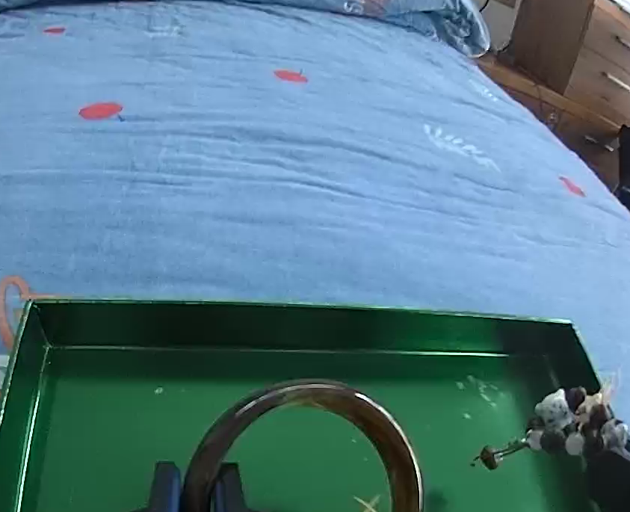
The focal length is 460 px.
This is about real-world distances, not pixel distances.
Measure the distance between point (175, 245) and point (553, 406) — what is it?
8.65 inches

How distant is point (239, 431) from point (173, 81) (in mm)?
462

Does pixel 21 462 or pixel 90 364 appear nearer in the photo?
pixel 21 462

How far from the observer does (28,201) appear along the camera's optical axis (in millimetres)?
274

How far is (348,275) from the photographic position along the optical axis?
0.284m

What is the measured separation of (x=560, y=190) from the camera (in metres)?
0.519

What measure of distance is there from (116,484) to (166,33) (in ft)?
2.272

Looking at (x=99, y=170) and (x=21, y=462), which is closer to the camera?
(x=21, y=462)

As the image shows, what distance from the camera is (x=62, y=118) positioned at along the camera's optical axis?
37.7cm

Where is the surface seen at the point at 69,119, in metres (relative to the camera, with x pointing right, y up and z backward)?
(-0.219, 0.139, -0.377)

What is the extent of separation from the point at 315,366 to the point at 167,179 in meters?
0.184

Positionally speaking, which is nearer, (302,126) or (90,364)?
(90,364)

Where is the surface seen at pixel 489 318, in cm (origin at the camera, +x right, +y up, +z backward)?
(9.5, -2.9, -23.5)

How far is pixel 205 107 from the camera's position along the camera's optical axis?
434mm

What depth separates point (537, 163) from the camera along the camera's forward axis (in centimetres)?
57.1

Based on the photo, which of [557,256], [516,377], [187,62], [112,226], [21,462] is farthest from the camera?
[187,62]

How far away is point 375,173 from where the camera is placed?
40.0 cm

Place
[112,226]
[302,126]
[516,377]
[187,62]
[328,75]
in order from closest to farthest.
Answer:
1. [516,377]
2. [112,226]
3. [302,126]
4. [187,62]
5. [328,75]

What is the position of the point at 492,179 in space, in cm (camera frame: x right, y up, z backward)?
(19.4, 8.8, -47.0)

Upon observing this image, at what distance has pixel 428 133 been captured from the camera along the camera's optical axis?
0.517 m

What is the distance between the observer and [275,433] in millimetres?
188

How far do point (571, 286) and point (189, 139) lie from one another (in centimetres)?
34.8

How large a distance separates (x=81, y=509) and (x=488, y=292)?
28.4 centimetres
